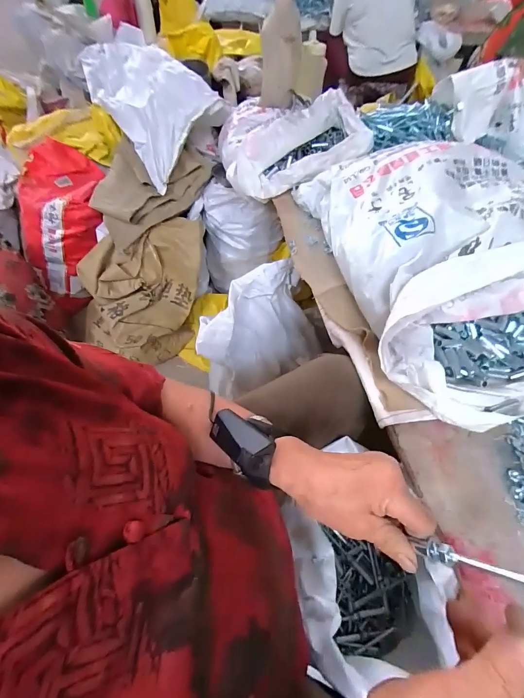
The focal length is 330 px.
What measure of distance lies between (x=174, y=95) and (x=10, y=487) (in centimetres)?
109.0

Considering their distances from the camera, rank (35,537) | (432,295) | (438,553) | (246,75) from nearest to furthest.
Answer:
1. (35,537)
2. (438,553)
3. (432,295)
4. (246,75)

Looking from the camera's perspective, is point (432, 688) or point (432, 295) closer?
point (432, 688)

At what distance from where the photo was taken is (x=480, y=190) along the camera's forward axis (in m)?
0.56

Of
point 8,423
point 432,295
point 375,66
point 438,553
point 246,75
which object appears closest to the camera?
point 8,423

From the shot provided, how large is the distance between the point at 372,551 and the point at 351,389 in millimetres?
423

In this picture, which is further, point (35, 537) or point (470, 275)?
point (470, 275)

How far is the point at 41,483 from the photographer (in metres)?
0.18

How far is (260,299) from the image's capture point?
813 mm

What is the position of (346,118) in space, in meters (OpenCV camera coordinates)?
(0.220, -0.597, 0.859)

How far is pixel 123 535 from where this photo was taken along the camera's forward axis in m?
0.21

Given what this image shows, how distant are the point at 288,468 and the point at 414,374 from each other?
0.809 feet

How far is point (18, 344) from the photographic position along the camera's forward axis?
0.22 metres

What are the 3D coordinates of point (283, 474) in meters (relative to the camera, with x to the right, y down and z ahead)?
(0.019, 0.115, 0.301)

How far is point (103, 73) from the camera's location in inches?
41.32

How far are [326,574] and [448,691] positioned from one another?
26.2 centimetres

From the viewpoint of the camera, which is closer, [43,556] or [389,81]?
[43,556]

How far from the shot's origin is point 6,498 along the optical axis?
0.17 m

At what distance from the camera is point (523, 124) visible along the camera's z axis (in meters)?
0.83

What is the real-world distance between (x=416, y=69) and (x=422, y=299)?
7.529ft

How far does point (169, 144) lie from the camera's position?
0.89m

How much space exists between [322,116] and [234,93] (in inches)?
16.51

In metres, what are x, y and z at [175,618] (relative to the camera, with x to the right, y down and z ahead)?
(-0.054, 0.168, 0.207)
